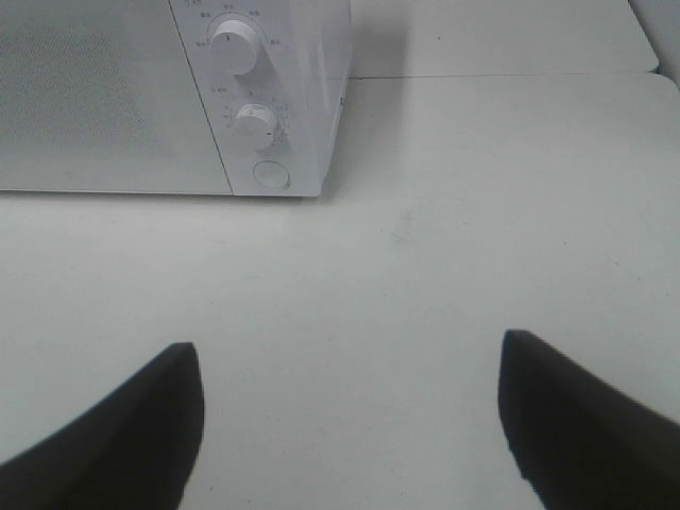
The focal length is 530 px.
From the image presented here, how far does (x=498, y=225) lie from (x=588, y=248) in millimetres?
80

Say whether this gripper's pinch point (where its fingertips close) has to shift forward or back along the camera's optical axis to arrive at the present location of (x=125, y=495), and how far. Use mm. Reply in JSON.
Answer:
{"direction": "back", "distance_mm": 29}

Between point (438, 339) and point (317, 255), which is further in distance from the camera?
point (317, 255)

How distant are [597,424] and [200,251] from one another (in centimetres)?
45.6

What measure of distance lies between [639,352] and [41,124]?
0.550 meters

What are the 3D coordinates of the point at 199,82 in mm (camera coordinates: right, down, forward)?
(-118, -128, 444)

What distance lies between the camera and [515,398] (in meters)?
0.107

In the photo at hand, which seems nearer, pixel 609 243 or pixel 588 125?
pixel 609 243

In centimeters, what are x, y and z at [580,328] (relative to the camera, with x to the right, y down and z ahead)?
(19.3, 7.5, 43.1)

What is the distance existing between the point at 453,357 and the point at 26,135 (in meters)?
0.441

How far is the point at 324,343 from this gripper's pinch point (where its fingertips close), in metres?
0.317

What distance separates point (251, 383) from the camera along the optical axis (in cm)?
41.2

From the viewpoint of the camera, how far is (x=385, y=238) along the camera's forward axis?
50.6 centimetres

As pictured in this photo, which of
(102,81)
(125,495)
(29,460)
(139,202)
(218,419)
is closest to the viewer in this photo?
(29,460)

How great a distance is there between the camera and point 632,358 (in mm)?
411

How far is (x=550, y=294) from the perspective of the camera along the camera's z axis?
0.454 metres

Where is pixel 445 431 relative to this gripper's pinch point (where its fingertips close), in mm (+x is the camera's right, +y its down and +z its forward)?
(74, 108, 259)

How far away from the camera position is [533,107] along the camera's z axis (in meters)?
0.634

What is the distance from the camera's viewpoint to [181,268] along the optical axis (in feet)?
1.622

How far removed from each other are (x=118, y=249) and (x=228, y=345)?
0.543 ft

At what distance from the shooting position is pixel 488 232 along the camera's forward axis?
506mm

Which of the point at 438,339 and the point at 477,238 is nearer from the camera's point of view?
the point at 438,339

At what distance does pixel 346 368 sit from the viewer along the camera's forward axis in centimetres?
41.6

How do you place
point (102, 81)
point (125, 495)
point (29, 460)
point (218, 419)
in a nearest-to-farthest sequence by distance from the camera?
1. point (29, 460)
2. point (125, 495)
3. point (218, 419)
4. point (102, 81)

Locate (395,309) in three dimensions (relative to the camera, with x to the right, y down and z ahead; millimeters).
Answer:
(47, 63, 451)

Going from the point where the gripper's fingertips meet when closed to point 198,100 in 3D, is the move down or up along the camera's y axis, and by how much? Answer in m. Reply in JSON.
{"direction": "up", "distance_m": 0.148}

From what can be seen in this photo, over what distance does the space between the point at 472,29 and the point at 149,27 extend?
0.504m
